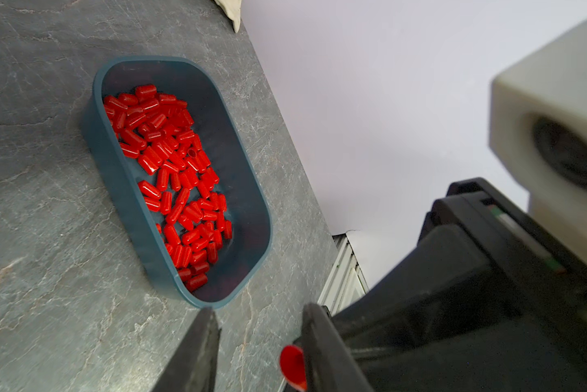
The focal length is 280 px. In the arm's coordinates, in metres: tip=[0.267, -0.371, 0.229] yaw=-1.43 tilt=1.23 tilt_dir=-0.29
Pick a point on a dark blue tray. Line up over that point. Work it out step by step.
Dark blue tray: pixel (179, 78)
Going straight down, the gripper lands at: (47, 337)
Error right in the picture: about 0.036 m
Error up in the picture: about 0.260 m
Picture right, in the arm's axes = (cos(yaw), sin(yaw)) = (cos(-1.43), sin(-1.43)) = (0.140, -0.990)
Picture up, in the arm's axes = (-sin(yaw), cos(yaw)) = (0.990, 0.140)
Move = error right * picture right + error up * picture up = 0.036 * (0.140, -0.990) + 0.260 * (0.990, 0.140) = (0.262, 0.001) m
Goal = tip + move = (0.267, -0.371) + (0.262, 0.001) = (0.529, -0.370) m
Distance to move = sqrt(0.262^2 + 0.001^2) = 0.262 m
Lined up before the move (within 0.02 m)? 0.262 >= 0.02, so no
